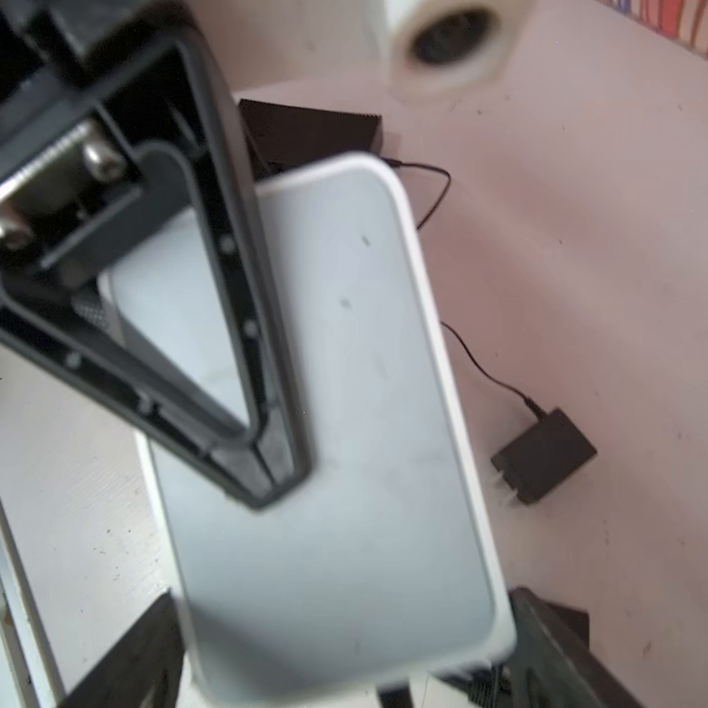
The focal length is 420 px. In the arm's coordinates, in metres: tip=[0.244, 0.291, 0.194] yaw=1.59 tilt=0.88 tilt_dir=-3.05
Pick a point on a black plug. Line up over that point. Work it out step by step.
Black plug: at (552, 448)
Where the gripper would land: (333, 614)
Error right in the image ≈ 0.121 m
Error up in the image ≈ 0.072 m
Image right, in the arm's axes = (cos(yaw), sin(yaw)) = (cos(1.59), sin(1.59)) = (-0.019, 1.000)
Image up, in the arm's axes = (-sin(yaw), cos(yaw)) = (-1.000, -0.019)
Move = error right × image right + error up × image up = 0.121 × (-0.019, 1.000) + 0.072 × (-1.000, -0.019) = (-0.074, 0.120) m
New position = tip + move = (0.244, 0.291) + (-0.074, 0.120) = (0.170, 0.411) m
Length of the move = √((-0.074)² + 0.120²) = 0.141 m
Lined up to begin with (within 0.02 m)? 0.141 ≥ 0.02, so no
